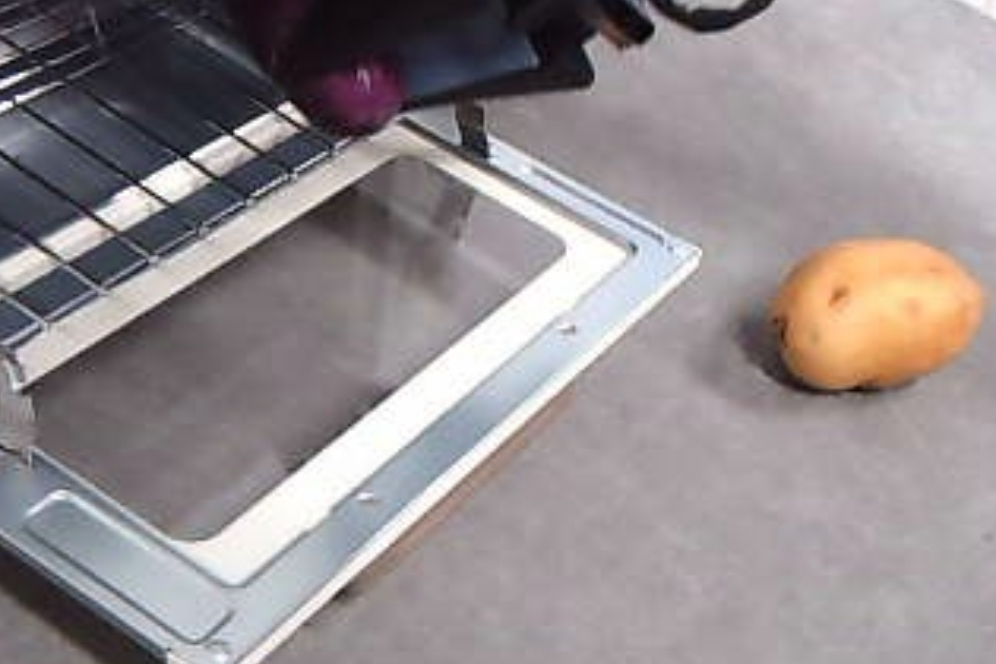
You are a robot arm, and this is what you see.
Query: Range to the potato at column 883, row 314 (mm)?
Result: 582 millimeters.
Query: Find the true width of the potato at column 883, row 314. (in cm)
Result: 6.2 centimeters.
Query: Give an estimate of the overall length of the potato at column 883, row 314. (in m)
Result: 0.091 meters.
